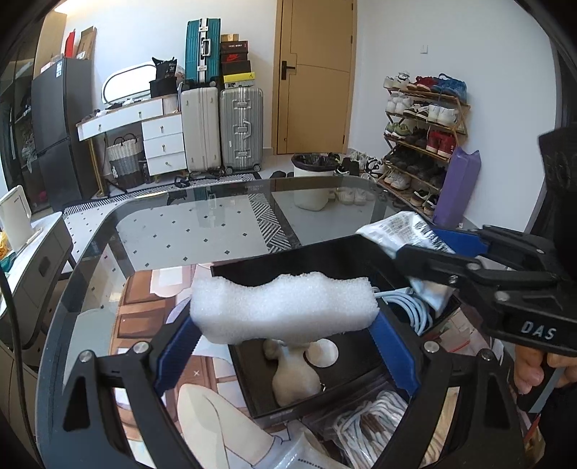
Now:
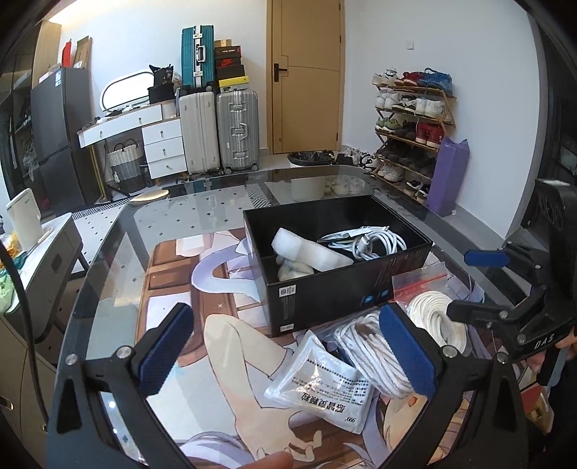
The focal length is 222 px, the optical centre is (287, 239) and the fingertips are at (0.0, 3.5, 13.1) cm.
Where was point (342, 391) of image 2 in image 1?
out of view
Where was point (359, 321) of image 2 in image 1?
[365, 411]
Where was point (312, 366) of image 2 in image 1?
[302, 465]
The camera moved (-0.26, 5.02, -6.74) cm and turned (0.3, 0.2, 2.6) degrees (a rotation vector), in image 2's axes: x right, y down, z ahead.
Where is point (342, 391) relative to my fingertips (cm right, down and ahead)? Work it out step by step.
Same point in image 1: out of view, so can't triangulate
Depth ≈ 14.1 cm
Right of the camera ≈ 4.3 cm
Down from the camera ≈ 12.0 cm
From the fingertips = (right, down, depth) - fingertips = (4.3, 12.0, 14.1) - (0.0, 3.5, 13.1) = (4.3, 8.5, 1.0) cm
Between the fingers? no
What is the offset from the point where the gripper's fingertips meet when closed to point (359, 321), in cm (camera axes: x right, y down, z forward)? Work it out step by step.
Same point in image 1: (365, 411)
Lens distortion: too large to triangulate
Depth ≈ 18.5 cm
Right of the camera ≈ 6.6 cm
Down from the camera ≈ 7.5 cm
From the fingertips = (right, down, depth) - fingertips = (6.6, 7.5, 18.5) - (0.0, 3.5, 13.1) = (6.6, 4.0, 5.4) cm
Between the fingers? no
